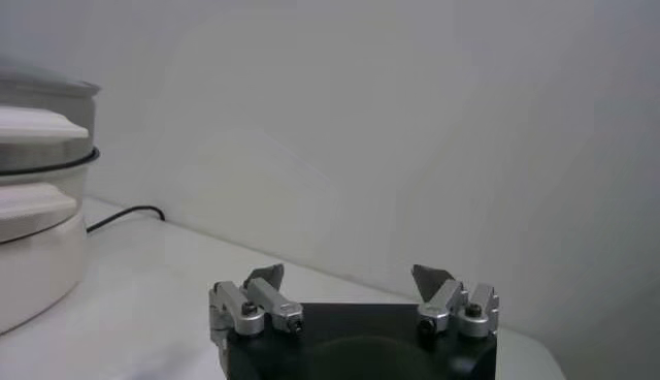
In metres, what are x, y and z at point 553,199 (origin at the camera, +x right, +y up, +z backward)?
(0.288, -0.008, -0.445)

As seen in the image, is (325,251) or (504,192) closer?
(504,192)

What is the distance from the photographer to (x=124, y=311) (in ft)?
1.164

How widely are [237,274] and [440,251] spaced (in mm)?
294

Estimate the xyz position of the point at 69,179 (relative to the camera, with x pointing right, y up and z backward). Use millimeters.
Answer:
(-245, 14, -314)

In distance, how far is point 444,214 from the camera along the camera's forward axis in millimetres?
487

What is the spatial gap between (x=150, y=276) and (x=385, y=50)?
43.3 cm

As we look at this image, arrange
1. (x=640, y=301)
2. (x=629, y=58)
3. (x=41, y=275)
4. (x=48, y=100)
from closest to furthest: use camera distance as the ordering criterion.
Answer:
(x=48, y=100) < (x=41, y=275) < (x=629, y=58) < (x=640, y=301)

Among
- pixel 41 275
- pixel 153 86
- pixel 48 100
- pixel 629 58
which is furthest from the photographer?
pixel 153 86

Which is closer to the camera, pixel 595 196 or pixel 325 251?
pixel 595 196

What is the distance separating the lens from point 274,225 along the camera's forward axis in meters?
0.567

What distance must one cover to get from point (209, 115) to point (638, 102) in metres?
0.593

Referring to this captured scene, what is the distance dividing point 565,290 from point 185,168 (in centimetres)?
61.7

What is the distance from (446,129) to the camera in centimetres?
46.8

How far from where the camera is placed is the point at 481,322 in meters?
0.148

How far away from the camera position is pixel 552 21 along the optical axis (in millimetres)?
415

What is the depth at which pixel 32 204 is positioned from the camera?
255 millimetres

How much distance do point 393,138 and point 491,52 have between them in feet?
0.543

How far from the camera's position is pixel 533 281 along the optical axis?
1.539ft

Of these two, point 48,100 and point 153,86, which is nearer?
point 48,100

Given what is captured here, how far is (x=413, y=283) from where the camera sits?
51.9cm

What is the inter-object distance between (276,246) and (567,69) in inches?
18.84

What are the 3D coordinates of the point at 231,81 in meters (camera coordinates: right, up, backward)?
(-0.165, 0.181, -0.548)
